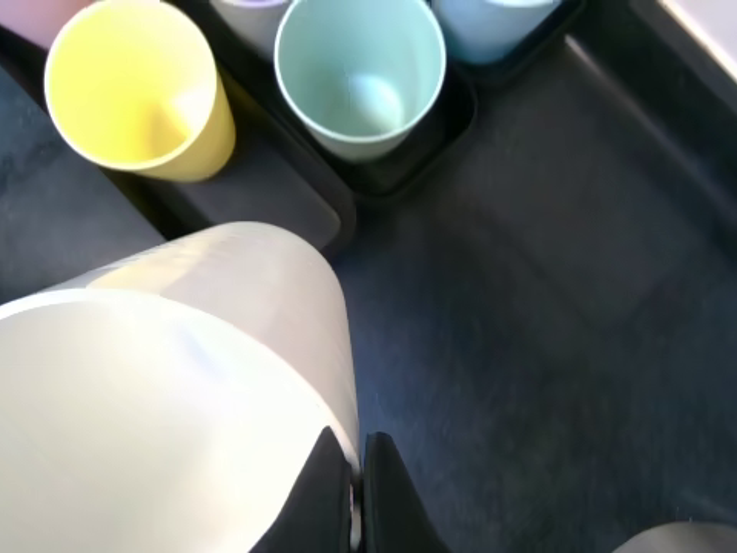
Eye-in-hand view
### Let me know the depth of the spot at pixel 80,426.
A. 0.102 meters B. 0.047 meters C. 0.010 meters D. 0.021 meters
A.

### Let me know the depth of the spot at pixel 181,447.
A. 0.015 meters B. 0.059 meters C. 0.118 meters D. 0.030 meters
C.

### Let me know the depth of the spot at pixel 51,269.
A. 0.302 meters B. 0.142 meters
A.

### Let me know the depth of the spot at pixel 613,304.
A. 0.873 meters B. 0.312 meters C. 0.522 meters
B.

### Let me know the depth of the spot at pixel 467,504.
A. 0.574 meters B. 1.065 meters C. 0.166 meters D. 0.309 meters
D.

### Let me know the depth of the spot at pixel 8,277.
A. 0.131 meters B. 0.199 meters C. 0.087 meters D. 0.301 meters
D.

